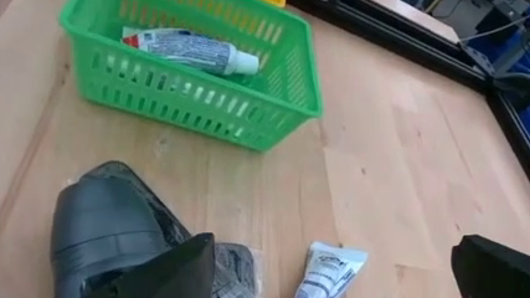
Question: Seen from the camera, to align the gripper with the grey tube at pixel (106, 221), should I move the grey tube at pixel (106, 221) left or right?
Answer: right

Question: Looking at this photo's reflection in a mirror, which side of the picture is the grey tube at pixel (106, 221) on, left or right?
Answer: right

